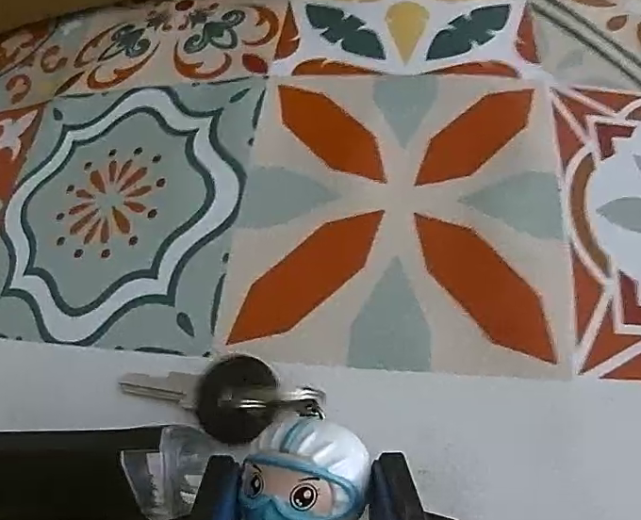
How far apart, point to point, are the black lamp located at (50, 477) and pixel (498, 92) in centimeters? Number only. 16.8
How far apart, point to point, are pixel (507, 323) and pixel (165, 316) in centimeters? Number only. 9.2
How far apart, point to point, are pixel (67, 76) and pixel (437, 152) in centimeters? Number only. 15.4
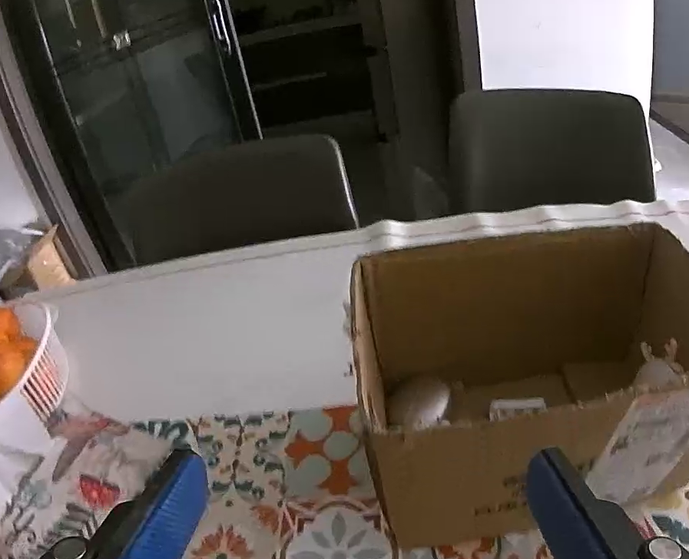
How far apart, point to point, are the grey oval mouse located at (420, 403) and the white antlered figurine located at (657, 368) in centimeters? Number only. 18.7
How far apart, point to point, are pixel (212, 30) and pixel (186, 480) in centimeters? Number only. 149.9
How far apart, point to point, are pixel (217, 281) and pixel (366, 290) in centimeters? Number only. 33.7
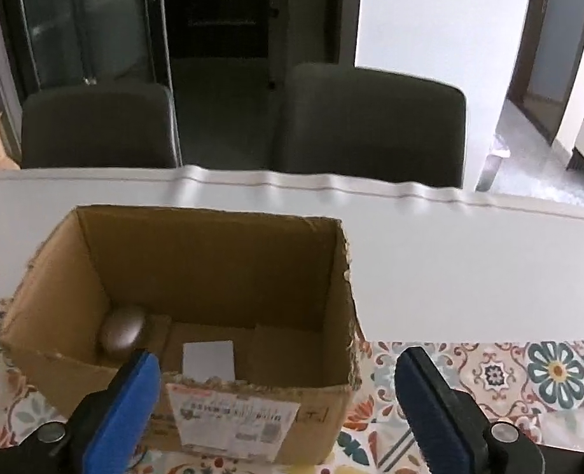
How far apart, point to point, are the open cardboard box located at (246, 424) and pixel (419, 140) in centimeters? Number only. 65.3
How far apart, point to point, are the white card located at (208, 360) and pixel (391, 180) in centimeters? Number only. 54.6
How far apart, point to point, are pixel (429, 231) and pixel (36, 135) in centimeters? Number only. 74.9
